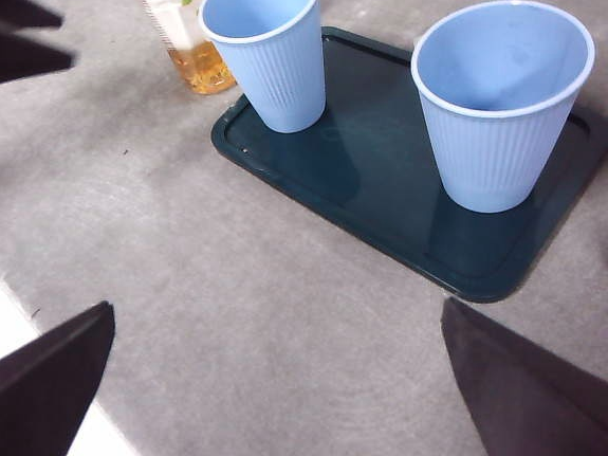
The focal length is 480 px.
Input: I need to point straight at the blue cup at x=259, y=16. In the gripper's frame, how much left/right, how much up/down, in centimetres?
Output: left by 1.4 centimetres and up by 7.1 centimetres
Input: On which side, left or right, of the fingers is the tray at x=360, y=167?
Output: right
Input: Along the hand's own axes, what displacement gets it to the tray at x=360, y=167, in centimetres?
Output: right by 6.1 centimetres, down by 3.4 centimetres and forward by 23.7 centimetres
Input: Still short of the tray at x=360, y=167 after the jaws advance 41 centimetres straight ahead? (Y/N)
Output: N
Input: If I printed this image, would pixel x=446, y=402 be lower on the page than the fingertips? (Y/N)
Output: Y
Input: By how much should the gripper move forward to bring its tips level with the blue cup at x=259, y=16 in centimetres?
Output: approximately 28.8 centimetres
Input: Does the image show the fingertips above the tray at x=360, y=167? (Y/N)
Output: N
